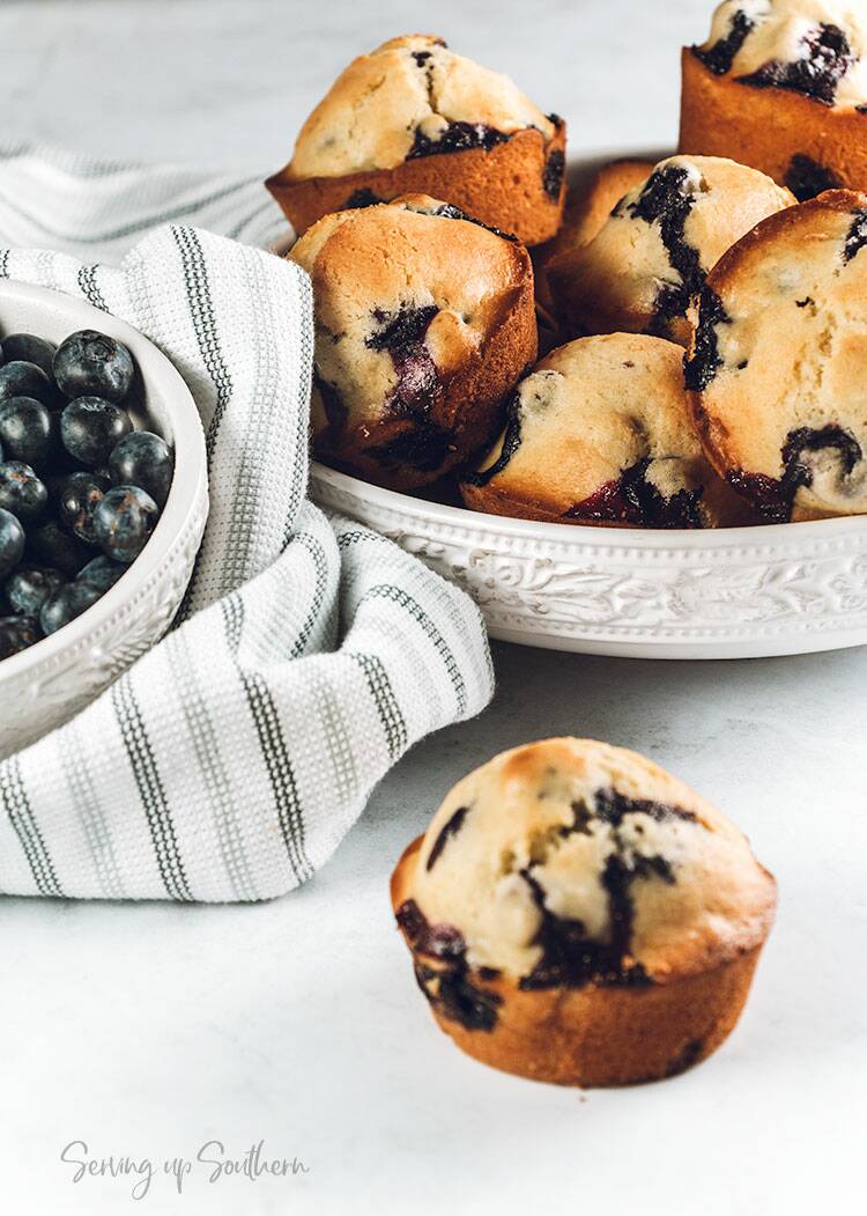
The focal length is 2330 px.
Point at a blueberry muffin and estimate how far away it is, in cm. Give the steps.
Location: (580, 916)
Edge pixels: (402, 859), (751, 972)
Apparent span = √((751 - 402)² + (972 - 859)²) = 367 px
Real span ≈ 6.7 cm
Distance from the camera = focal length · real span / apparent span = 2330 · 6.7 / 367 = 42.5 cm
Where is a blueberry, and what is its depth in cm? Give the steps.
Location: (93, 366)
Edge pixels: (54, 355), (131, 377)
Apparent span = √((131 - 54)² + (377 - 355)²) = 80 px
Real span ≈ 1.8 cm
Distance from the camera = focal length · real span / apparent span = 2330 · 1.8 / 80 = 52.4 cm
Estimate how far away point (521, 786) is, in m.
0.432
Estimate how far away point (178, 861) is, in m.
0.476
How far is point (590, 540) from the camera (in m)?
0.508
